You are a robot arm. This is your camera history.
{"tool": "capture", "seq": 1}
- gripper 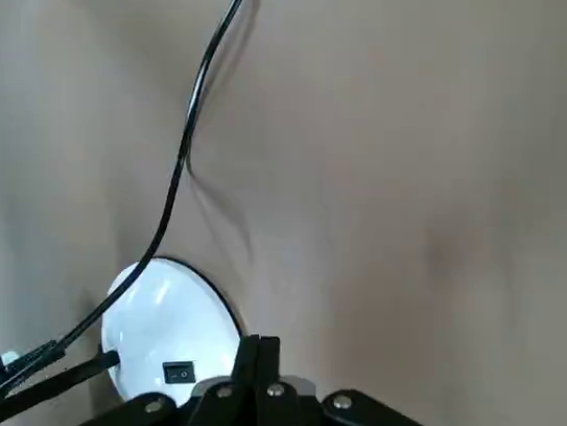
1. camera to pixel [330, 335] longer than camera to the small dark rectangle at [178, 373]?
no
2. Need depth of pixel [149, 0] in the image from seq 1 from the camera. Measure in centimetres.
27.9
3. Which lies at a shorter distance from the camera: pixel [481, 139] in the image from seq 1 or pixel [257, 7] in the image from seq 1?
pixel [481, 139] in the image from seq 1
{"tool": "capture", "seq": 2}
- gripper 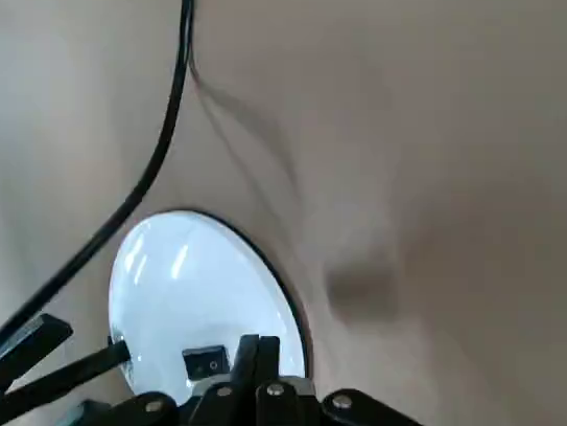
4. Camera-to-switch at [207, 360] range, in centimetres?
18.7
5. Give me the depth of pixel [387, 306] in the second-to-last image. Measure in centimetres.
22.2
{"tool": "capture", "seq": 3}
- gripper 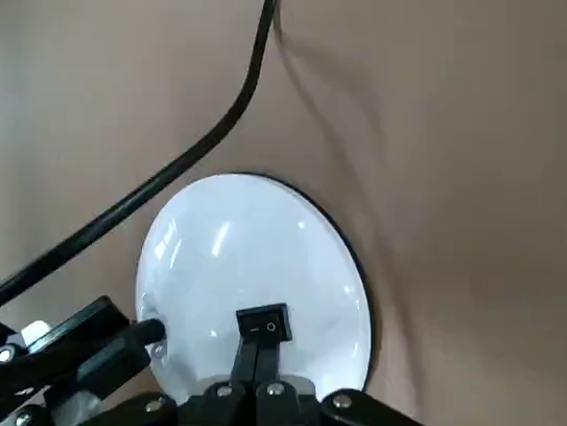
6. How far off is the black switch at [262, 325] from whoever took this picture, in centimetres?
17.9
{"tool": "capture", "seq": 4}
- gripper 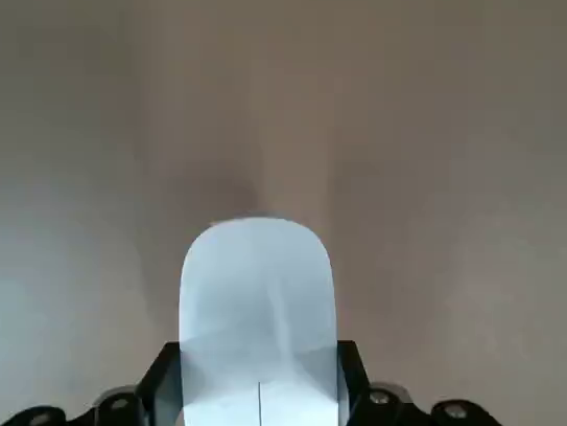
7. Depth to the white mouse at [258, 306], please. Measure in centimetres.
14.6
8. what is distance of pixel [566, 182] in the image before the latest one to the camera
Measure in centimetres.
13.3
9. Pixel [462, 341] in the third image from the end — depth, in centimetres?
14.7
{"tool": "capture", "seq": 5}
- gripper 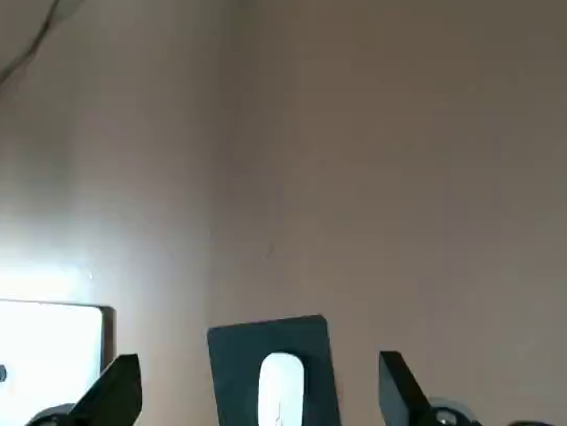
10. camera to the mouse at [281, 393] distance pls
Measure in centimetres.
51.7
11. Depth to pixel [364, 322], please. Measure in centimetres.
53.0
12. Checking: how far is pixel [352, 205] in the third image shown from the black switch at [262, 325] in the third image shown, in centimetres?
6.6
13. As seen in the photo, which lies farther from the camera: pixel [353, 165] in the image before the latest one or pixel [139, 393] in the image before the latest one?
pixel [353, 165] in the image before the latest one
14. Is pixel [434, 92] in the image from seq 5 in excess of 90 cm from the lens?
no
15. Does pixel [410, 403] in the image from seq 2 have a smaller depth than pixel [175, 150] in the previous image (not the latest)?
yes
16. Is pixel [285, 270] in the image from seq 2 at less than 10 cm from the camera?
no
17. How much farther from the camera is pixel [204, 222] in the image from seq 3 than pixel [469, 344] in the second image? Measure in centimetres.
5.9
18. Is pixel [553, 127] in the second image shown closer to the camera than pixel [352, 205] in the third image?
yes
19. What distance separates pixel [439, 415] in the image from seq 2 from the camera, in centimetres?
15.7
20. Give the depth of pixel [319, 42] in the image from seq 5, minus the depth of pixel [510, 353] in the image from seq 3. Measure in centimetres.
39.7
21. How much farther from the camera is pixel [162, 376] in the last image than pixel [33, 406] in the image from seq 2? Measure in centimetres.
37.2
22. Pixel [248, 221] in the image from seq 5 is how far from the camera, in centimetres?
55.0
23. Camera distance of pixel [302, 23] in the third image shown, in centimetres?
18.3
